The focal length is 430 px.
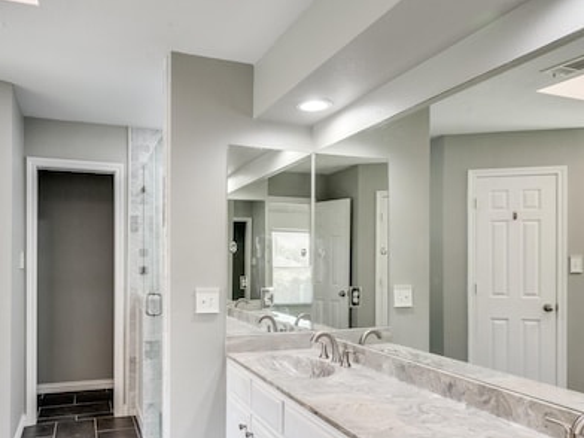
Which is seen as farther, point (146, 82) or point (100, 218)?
point (100, 218)

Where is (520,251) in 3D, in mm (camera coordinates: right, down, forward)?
(753, 117, 1569)

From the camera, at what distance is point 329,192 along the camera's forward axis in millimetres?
2495

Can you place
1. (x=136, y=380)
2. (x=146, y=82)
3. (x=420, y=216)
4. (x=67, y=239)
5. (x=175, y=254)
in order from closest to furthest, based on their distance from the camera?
(x=420, y=216), (x=175, y=254), (x=146, y=82), (x=136, y=380), (x=67, y=239)

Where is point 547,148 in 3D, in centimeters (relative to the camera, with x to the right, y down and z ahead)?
(80, -22, 154)

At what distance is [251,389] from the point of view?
6.58 ft

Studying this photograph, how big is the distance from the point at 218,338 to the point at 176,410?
1.50 feet

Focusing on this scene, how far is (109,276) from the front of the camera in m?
4.27

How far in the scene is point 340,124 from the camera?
2458 millimetres

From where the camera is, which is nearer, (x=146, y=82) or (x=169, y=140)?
(x=169, y=140)

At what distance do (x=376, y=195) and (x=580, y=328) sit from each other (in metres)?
1.02

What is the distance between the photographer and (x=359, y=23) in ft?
5.38

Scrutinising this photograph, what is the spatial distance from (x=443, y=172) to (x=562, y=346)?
2.38 ft

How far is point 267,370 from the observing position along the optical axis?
6.54 ft

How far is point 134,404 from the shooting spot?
3.42m

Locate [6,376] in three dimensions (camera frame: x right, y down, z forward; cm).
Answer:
(-187, 103, 246)

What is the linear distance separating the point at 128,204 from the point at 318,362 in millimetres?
2209

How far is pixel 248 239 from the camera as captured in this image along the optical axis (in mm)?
2577

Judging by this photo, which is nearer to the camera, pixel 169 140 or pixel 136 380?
pixel 169 140

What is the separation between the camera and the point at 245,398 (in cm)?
207

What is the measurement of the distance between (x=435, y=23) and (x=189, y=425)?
7.19 ft

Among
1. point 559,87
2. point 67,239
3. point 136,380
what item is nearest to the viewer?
point 559,87

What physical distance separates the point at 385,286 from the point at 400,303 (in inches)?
4.9
